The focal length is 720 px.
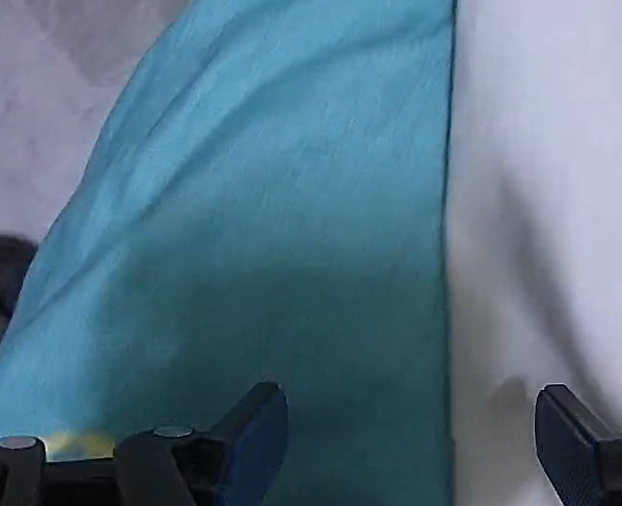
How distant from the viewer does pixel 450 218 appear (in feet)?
0.72

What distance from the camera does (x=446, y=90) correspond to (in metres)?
0.23

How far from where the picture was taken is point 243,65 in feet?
0.76

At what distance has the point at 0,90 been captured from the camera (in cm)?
64.8

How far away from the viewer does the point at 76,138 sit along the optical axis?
65.2 centimetres

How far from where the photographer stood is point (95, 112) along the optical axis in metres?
0.65

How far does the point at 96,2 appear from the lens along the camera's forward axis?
2.124 feet
